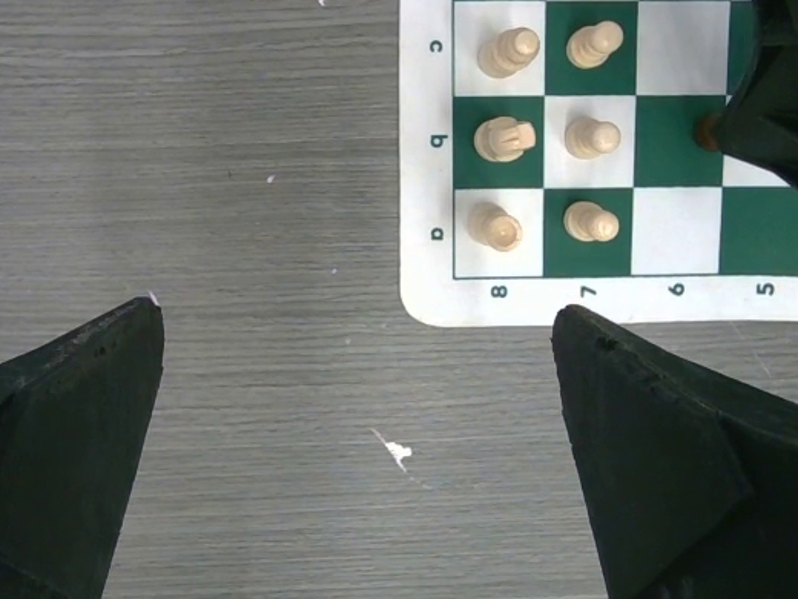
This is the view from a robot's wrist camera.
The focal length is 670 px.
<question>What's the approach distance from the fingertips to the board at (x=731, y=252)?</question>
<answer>8.7 centimetres.</answer>
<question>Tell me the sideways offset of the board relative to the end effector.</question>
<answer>Right by 15.4 centimetres.</answer>
